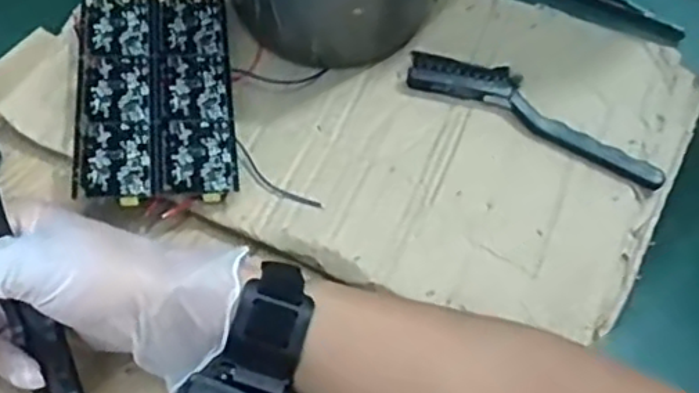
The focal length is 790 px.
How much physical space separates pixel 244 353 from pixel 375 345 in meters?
0.065

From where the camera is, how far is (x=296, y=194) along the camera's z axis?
46.9 centimetres

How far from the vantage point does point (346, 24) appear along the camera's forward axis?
1.571 ft

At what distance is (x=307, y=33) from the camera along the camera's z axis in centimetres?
48.8

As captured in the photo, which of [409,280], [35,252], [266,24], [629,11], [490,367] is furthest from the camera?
[629,11]

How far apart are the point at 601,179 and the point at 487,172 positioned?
0.231 feet

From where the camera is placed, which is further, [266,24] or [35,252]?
[266,24]

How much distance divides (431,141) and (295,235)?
11.2 cm

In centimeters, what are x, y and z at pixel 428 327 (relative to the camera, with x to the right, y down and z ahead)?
(3.8, 6.4, 38.5)

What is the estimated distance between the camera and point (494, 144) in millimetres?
502

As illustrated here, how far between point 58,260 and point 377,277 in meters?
0.178

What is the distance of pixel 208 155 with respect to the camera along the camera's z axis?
18.03 inches

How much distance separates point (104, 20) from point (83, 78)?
0.050m

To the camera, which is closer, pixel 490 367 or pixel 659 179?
pixel 490 367

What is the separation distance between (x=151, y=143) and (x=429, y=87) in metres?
0.182

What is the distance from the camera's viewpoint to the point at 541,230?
1.554 feet

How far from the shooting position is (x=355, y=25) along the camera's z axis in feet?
1.576

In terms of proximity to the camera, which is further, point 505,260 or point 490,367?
point 505,260

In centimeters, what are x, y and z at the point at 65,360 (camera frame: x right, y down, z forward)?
(-14.0, 8.1, 38.6)

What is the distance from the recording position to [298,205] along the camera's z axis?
46.4cm

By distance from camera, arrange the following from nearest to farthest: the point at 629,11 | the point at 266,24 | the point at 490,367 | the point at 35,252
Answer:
1. the point at 35,252
2. the point at 490,367
3. the point at 266,24
4. the point at 629,11

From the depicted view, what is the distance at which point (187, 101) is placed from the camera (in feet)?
1.568

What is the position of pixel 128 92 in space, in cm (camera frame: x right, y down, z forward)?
(-13.4, -6.3, 47.7)
